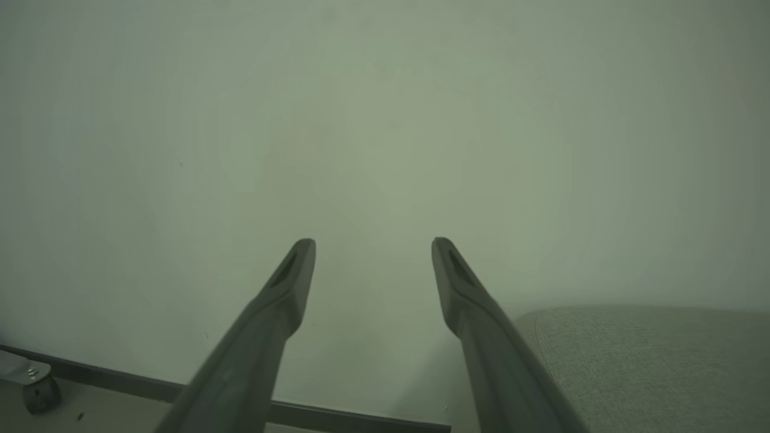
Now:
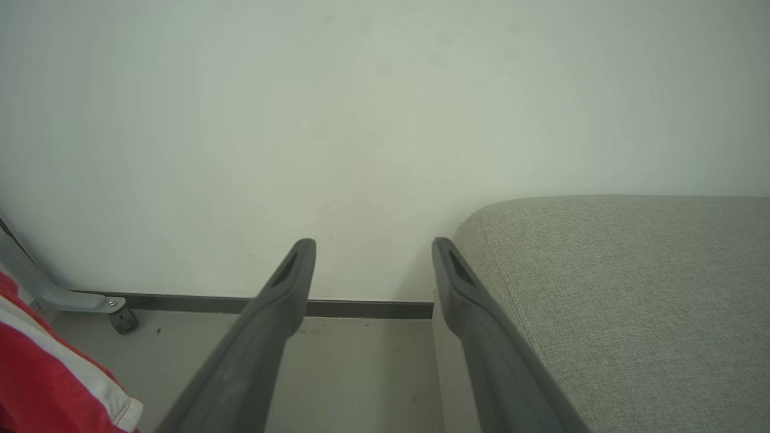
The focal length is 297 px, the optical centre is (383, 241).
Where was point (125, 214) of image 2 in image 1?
[63, 265]
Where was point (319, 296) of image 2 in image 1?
[288, 398]
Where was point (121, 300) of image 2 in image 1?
[45, 369]
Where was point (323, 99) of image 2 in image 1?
[323, 149]
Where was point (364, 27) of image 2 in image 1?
[388, 63]
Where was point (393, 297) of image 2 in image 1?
[392, 412]
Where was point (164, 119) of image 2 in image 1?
[121, 155]
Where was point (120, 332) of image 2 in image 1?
[32, 412]
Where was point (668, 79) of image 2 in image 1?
out of view
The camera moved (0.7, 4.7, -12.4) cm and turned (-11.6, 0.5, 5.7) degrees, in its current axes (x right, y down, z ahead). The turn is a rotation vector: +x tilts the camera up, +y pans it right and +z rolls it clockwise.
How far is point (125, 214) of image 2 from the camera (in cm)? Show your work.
Same point in image 1: (63, 265)
Lens distortion: too large to triangulate
Depth ≈ 54.1 cm
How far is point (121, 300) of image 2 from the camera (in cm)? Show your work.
Same point in image 1: (45, 369)
Lens distortion: too large to triangulate
Depth ≈ 63.5 cm
